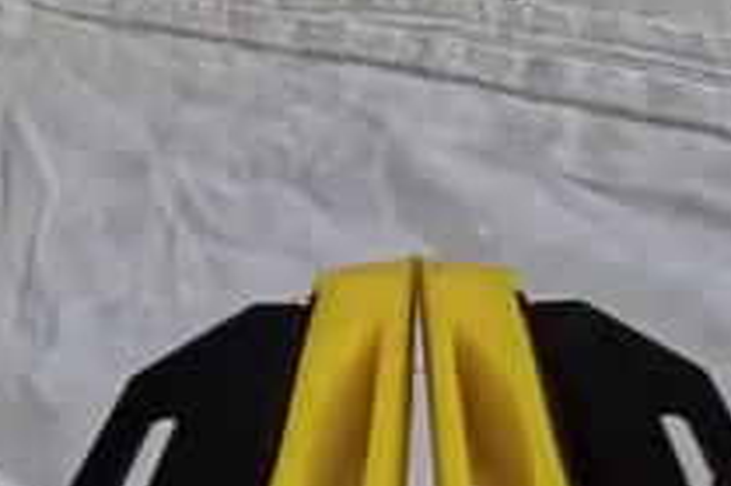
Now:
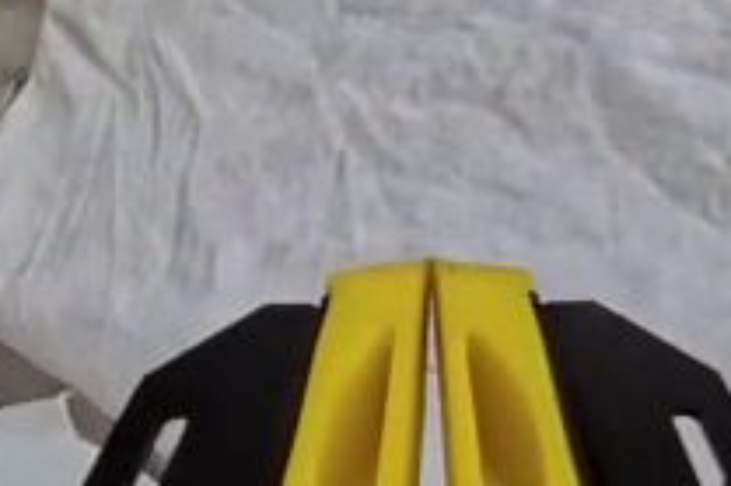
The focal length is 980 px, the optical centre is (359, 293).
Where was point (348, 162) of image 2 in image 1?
[176, 230]
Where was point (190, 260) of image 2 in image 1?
[36, 314]
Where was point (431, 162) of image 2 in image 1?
[247, 232]
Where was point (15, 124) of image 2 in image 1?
out of view
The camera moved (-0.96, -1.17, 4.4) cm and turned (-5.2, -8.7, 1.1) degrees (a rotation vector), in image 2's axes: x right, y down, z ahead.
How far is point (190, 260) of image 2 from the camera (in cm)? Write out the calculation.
Same point in image 1: (36, 314)
Lens distortion: too large to triangulate
Depth ≈ 31.4 cm
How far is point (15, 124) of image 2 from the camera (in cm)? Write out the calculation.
Same point in image 1: out of view, so can't triangulate
Depth ≈ 39.4 cm
